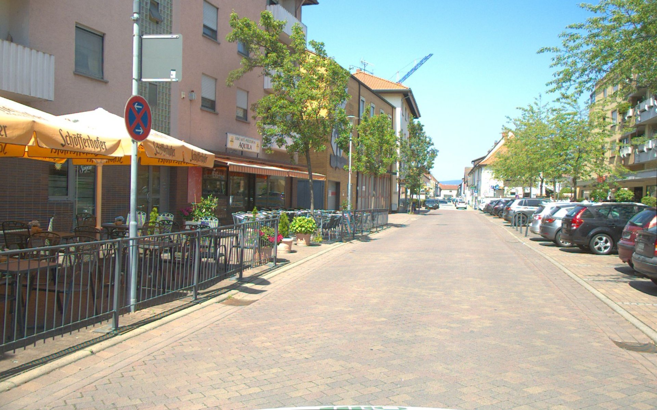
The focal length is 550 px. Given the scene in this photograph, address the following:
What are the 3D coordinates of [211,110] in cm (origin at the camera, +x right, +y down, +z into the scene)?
(-512, -364, 2306)

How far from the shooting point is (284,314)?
758cm

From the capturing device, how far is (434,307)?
807 centimetres

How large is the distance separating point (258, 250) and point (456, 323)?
643cm

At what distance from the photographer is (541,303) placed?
28.9 feet

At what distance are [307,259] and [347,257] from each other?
1.25 metres

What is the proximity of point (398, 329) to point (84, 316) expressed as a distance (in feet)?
12.9

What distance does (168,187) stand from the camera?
20599 millimetres

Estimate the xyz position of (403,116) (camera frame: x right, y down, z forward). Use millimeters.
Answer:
(7596, -8802, 59937)

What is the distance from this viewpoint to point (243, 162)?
2407 cm

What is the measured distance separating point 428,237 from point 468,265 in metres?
8.81

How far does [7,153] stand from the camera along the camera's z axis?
7818 millimetres

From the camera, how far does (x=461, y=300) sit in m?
8.68

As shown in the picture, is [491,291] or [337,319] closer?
[337,319]

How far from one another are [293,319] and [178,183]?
14.5m

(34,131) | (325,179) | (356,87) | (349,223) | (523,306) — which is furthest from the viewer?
(356,87)

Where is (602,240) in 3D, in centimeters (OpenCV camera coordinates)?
(809, 110, 1665)

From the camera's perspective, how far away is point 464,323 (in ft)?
23.6

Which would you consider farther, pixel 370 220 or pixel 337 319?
pixel 370 220

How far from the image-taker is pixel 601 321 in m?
7.71

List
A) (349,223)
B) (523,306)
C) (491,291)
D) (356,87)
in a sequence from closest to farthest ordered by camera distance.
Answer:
(523,306) < (491,291) < (349,223) < (356,87)

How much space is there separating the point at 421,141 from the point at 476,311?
156 feet

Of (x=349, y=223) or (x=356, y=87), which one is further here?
(x=356, y=87)
